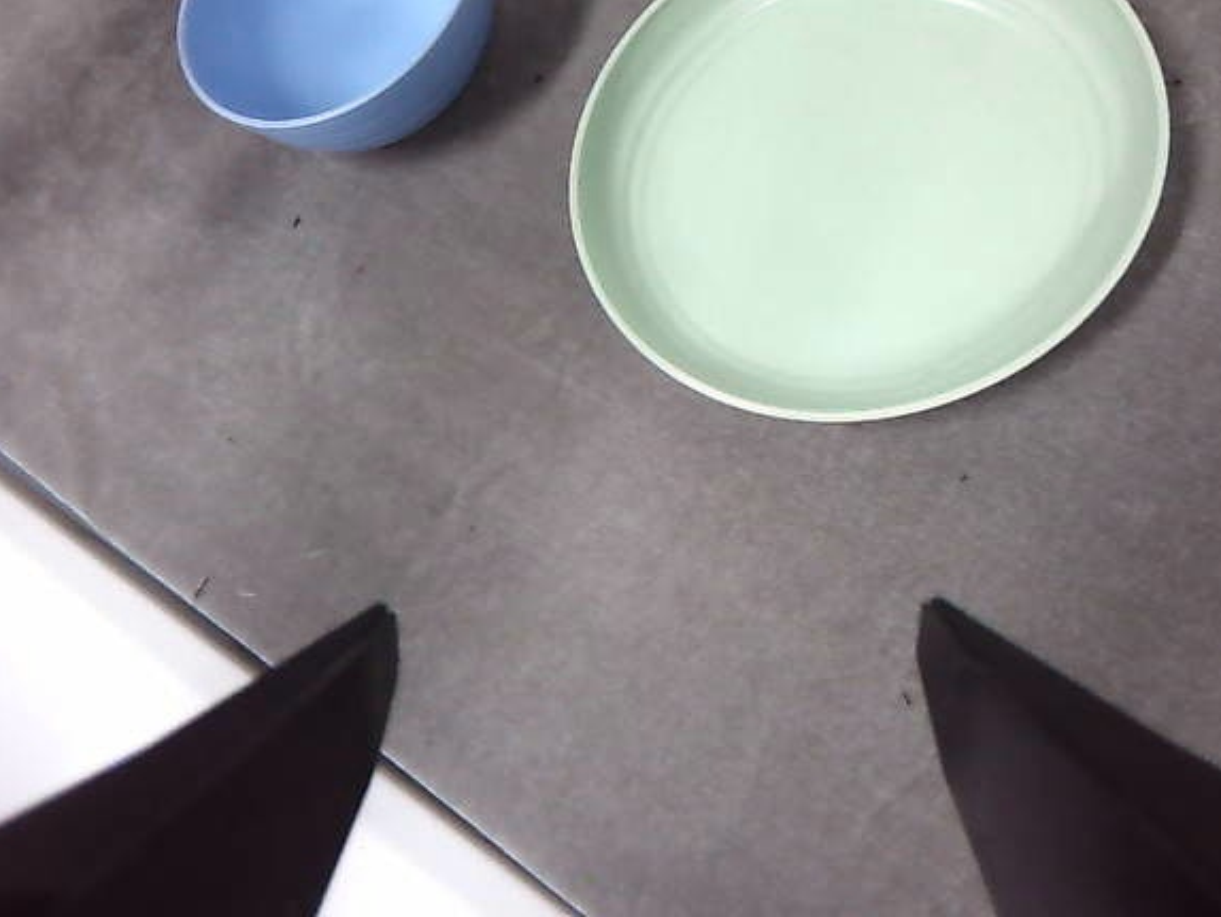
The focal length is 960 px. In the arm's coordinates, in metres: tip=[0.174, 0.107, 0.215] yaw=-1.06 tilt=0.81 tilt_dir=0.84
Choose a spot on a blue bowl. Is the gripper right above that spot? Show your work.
Blue bowl: at (335, 13)
Going straight down, the gripper lands at: (857, 730)
Offset right in the image ≈ -0.211 m
Offset up in the image ≈ 0.309 m
Image right, in the arm's axes = (cos(yaw), sin(yaw)) = (cos(-1.06), sin(-1.06)) = (0.489, -0.872)
Image up, in the arm's axes = (-sin(yaw), cos(yaw)) = (0.872, 0.489)
Move = offset right * image right + offset up * image up = -0.211 * (0.489, -0.872) + 0.309 * (0.872, 0.489) = (0.166, 0.335) m
New position = tip + move = (0.174, 0.107) + (0.166, 0.335) = (0.340, 0.442) m
Distance to move = sqrt(0.166^2 + 0.335^2) = 0.374 m
Lined up (within 0.02 m)? 0.374 >= 0.02, so no
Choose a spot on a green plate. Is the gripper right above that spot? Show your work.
Green plate: at (875, 145)
Going straight down, the gripper lands at: (857, 730)
Offset right in the image ≈ 0.020 m
Offset up in the image ≈ 0.204 m
Image right, in the arm's axes = (cos(yaw), sin(yaw)) = (cos(-1.06), sin(-1.06)) = (0.489, -0.872)
Image up, in the arm's axes = (-sin(yaw), cos(yaw)) = (0.872, 0.489)
Move = offset right * image right + offset up * image up = 0.020 * (0.489, -0.872) + 0.204 * (0.872, 0.489) = (0.188, 0.082) m
New position = tip + move = (0.174, 0.107) + (0.188, 0.082) = (0.362, 0.189) m
Distance to move = sqrt(0.188^2 + 0.082^2) = 0.205 m
Lined up (within 0.02 m)? 0.205 >= 0.02, so no
